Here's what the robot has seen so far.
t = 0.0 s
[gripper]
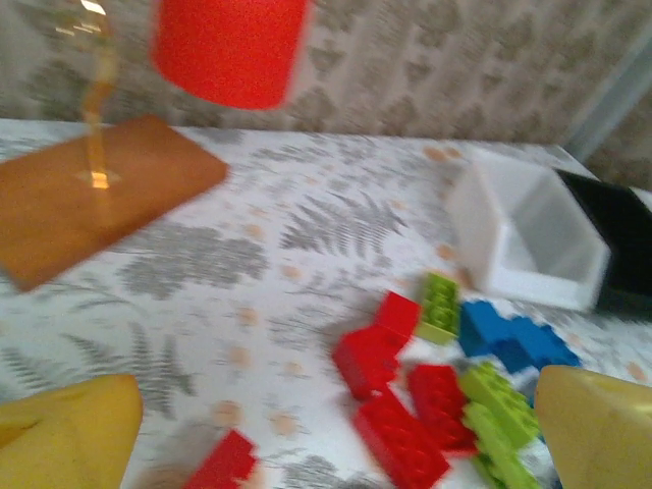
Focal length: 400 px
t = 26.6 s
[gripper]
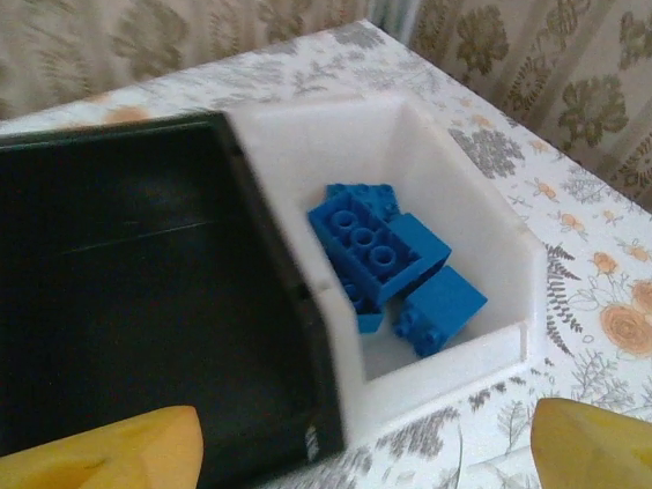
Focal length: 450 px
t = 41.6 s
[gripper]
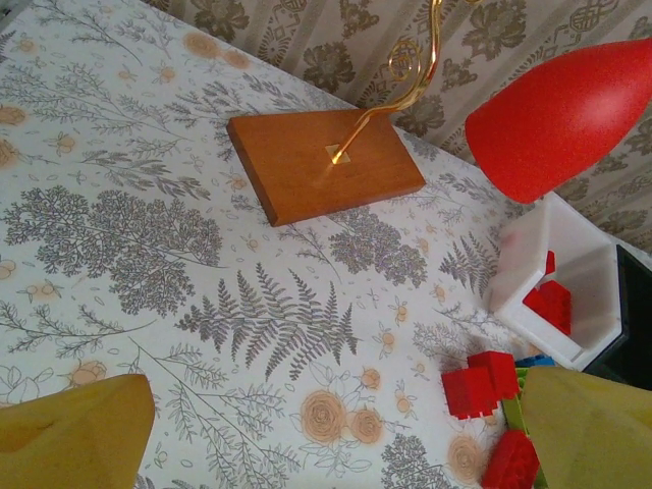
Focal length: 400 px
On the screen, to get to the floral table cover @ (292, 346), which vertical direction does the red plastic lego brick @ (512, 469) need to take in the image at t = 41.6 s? up
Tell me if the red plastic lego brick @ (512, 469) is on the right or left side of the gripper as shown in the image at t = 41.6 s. right
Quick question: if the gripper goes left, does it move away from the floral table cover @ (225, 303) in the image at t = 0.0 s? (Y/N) N
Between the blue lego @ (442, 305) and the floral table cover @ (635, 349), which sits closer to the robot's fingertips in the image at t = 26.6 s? the blue lego
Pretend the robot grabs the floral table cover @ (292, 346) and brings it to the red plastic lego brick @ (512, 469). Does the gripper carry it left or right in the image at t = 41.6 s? right
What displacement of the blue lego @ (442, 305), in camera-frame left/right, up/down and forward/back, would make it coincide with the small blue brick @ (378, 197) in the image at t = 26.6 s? left: 0.032 m, up: 0.068 m, forward: 0.059 m
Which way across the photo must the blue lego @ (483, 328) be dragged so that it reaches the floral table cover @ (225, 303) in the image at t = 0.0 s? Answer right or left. left
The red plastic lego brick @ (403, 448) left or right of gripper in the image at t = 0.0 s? right
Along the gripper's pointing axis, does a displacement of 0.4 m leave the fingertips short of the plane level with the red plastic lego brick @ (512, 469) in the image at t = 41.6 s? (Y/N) N
